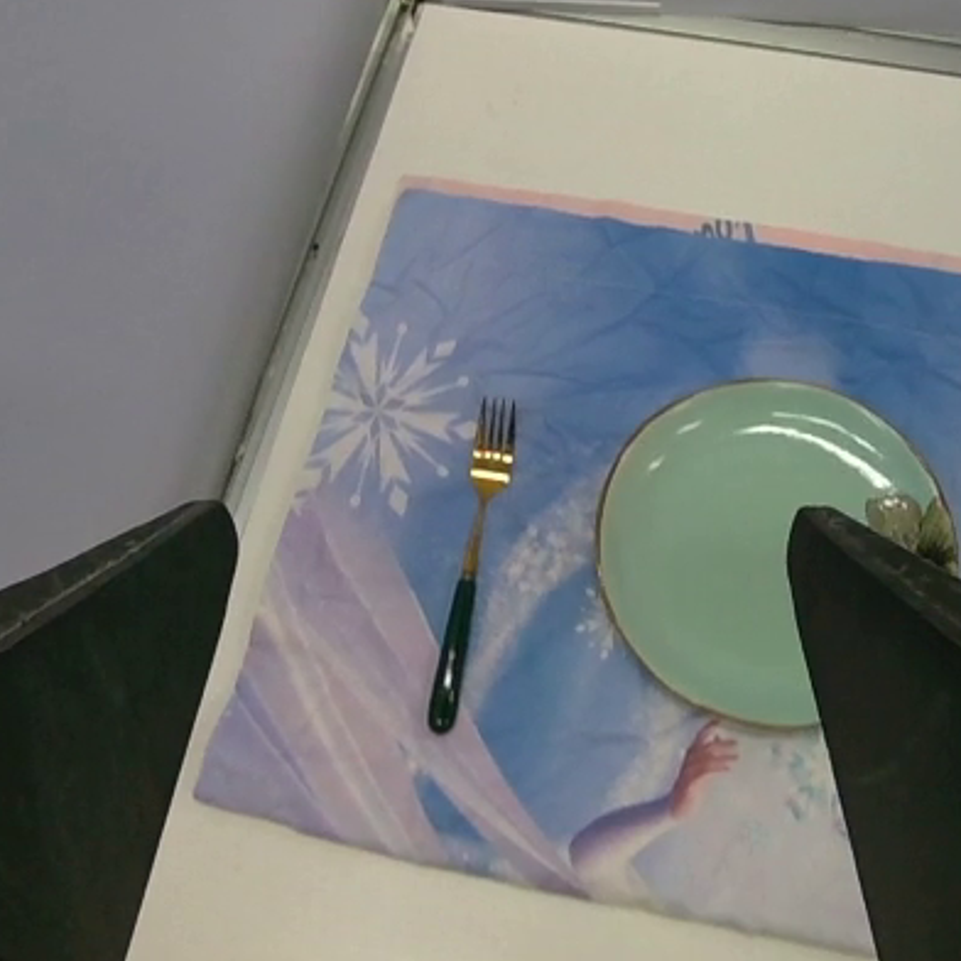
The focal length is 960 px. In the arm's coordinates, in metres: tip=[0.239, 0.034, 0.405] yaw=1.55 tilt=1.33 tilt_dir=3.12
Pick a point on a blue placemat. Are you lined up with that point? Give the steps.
Blue placemat: at (574, 780)
Spot straight below the gripper: (554, 766)
Error right in the picture ~ 0.011 m
Error up in the picture ~ -0.008 m
Picture right, in the arm's axes = (cos(yaw), sin(yaw)) = (cos(1.55), sin(1.55)) = (0.021, 1.000)
Picture up, in the arm's axes = (-sin(yaw), cos(yaw)) = (-1.000, 0.021)
Move = error right * picture right + error up * picture up = 0.011 * (0.021, 1.000) + (-0.008) * (-1.000, 0.021) = (0.008, 0.011) m
Target = tip + move = (0.239, 0.034) + (0.008, 0.011) = (0.247, 0.045) m
Distance to move = sqrt(0.008**2 + 0.011**2) = 0.014 m
Lined up (within 0.02 m)? 0.014 < 0.02, so yes
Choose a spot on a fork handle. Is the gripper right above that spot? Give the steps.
Fork handle: at (454, 641)
Spot straight below the gripper: (554, 766)
Error right in the picture ~ -0.053 m
Error up in the picture ~ 0.064 m
Picture right, in the arm's axes = (cos(yaw), sin(yaw)) = (cos(1.55), sin(1.55)) = (0.021, 1.000)
Picture up, in the arm's axes = (-sin(yaw), cos(yaw)) = (-1.000, 0.021)
Move = error right * picture right + error up * picture up = -0.053 * (0.021, 1.000) + 0.064 * (-1.000, 0.021) = (-0.065, -0.052) m
Target = tip + move = (0.239, 0.034) + (-0.065, -0.052) = (0.174, -0.018) m
Distance to move = sqrt((-0.065)**2 + (-0.052)**2) = 0.083 m
Lined up (within 0.02 m)? 0.083 >= 0.02, so no
